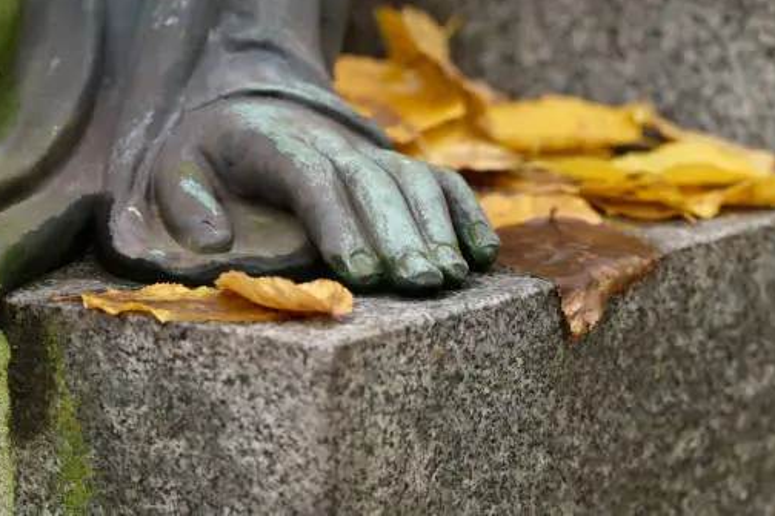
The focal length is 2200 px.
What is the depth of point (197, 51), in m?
0.841
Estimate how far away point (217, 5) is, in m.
0.850
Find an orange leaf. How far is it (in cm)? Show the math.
Location: (226, 300)
Opposite edges: (54, 300), (352, 300)
Apparent size = 352 - 54 = 298 px
True size ~ 10.0 cm
Depth = focal length * true size / apparent size = 2200 * 10.0 / 298 = 73.8 cm
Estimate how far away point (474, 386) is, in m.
0.752
